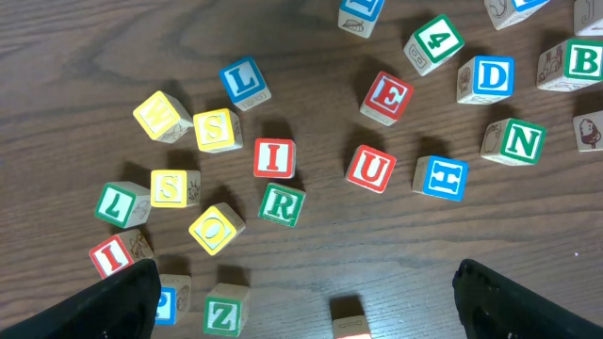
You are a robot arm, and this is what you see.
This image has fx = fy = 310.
1. To grab the green block at x=284, y=198 from the side while staying clear of the blue block at x=447, y=172, approach from its left or right side, camera's view?
left
2. Which side of the photo is the blue block at x=447, y=172 on, left or right?
right
